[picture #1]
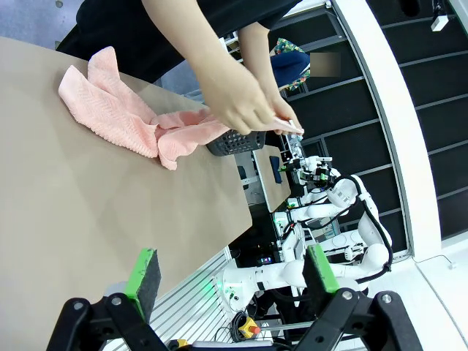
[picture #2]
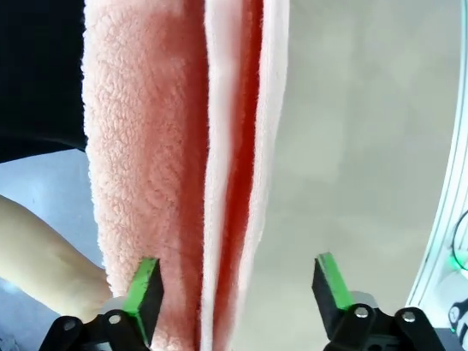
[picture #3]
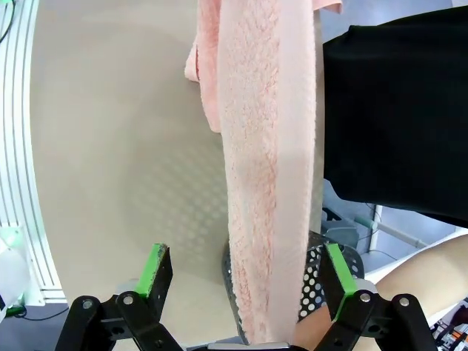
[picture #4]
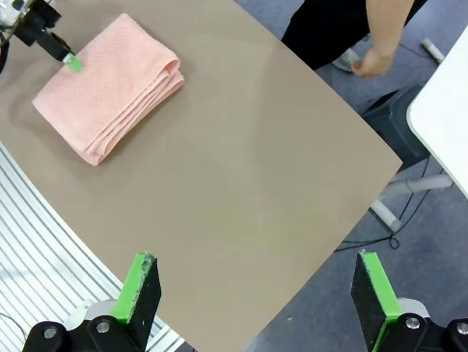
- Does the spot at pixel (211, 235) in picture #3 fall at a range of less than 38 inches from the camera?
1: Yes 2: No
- 1
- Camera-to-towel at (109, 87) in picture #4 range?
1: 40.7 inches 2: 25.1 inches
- 2
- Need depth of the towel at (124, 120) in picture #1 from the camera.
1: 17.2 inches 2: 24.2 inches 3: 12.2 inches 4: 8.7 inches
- 2
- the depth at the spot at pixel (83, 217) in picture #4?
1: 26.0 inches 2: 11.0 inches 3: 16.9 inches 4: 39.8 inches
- 1
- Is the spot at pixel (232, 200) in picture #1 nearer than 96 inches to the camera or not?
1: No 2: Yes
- 2
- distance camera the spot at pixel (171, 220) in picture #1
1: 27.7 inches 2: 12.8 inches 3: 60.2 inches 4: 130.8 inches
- 1
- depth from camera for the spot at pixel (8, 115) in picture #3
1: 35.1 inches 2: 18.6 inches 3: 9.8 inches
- 2
